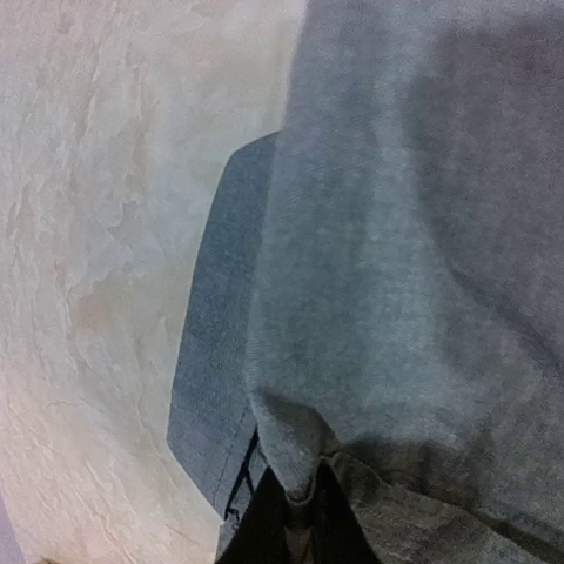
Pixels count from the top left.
**left or right to line up w/ the grey cloth near (x=463, y=320)? Tell me briefly.**
Right, as far as I can tell.

**Is the grey cloth near (x=463, y=320) beyond where the jaws end up after a 2 in advance along their pointing direction? Yes or no?**
no

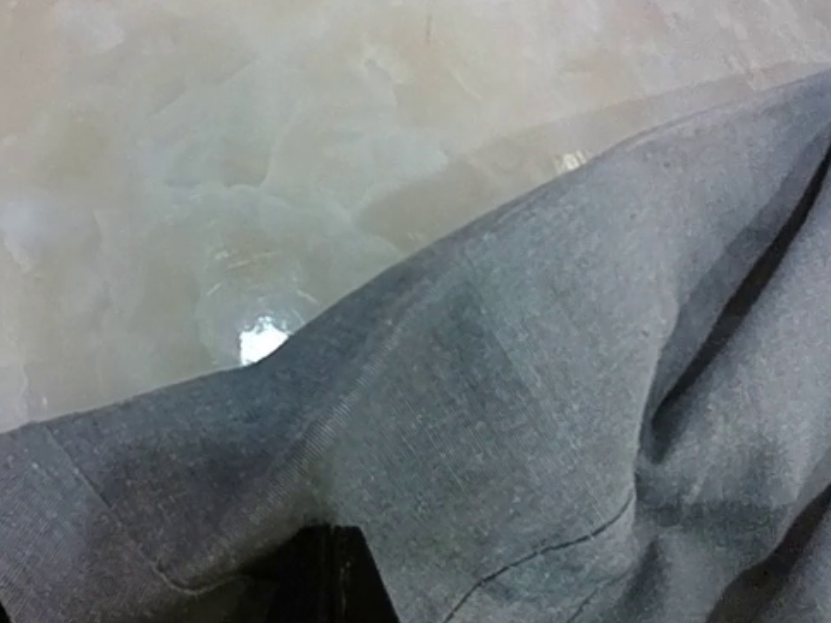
**left or right to line up w/ the grey cloth near (x=596, y=431)? Tell me briefly.**
Right, as far as I can tell.

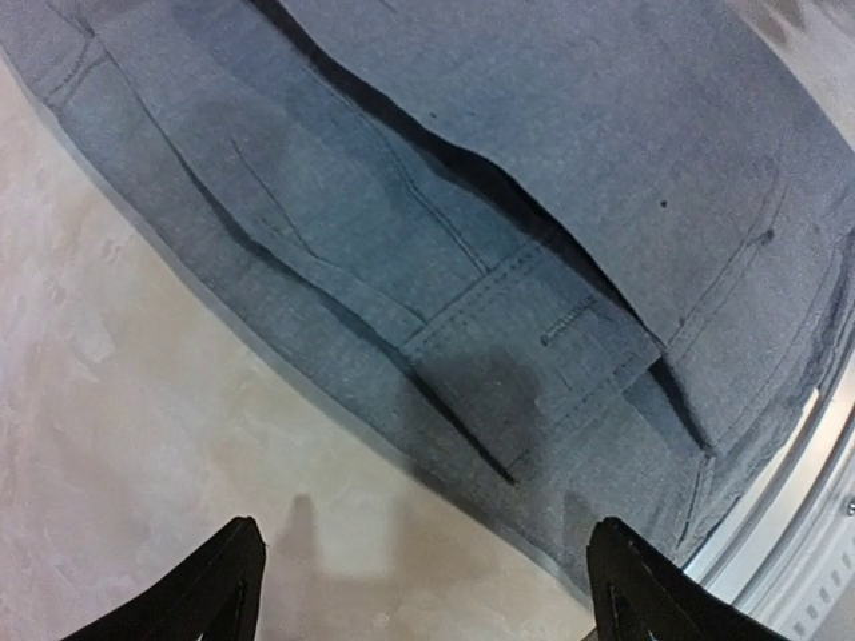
**left or right to line up w/ the grey cloth near (x=648, y=120)? Tell me briefly.**
Right, as far as I can tell.

